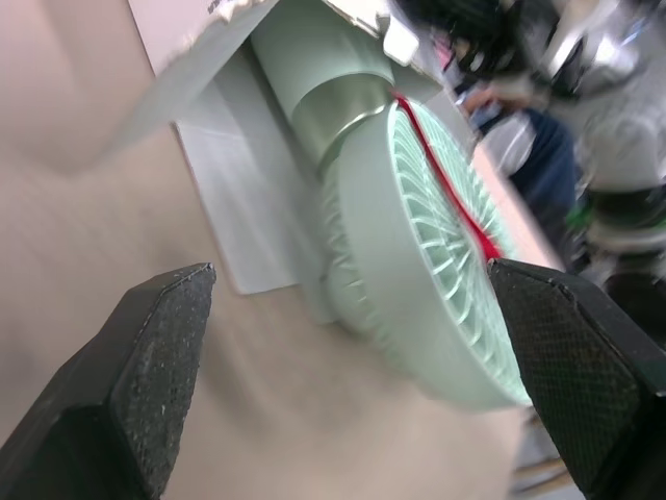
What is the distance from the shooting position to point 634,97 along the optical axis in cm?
26.7

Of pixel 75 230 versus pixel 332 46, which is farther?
pixel 332 46

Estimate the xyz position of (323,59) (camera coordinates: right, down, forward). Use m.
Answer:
(-0.005, -0.088, 0.189)

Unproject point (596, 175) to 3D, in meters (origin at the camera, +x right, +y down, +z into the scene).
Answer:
(0.210, -0.058, 0.323)

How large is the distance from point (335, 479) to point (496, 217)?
0.15 m

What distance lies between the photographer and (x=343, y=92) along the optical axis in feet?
0.61

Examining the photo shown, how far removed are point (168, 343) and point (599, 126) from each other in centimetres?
33.1

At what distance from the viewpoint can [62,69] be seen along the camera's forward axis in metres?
0.16

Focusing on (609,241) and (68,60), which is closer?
(68,60)

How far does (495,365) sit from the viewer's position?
0.12 metres

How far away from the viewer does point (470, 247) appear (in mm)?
151

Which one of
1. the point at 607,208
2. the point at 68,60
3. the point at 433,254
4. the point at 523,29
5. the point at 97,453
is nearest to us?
the point at 97,453

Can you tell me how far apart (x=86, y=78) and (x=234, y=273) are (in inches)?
3.88

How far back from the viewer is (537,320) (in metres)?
0.08

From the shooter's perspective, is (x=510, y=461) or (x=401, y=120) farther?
(x=510, y=461)

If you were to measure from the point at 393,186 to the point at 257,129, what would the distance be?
0.427 feet

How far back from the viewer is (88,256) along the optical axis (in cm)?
13.4

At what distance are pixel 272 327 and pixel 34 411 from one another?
0.407 ft

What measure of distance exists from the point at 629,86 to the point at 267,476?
31.0 cm

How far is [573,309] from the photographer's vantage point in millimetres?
69

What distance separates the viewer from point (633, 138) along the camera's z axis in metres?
0.28

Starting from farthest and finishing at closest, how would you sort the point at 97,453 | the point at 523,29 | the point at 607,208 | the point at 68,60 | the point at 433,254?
the point at 607,208 → the point at 523,29 → the point at 68,60 → the point at 433,254 → the point at 97,453

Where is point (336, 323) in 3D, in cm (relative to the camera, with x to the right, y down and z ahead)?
(0.2, 3.8, 20.7)
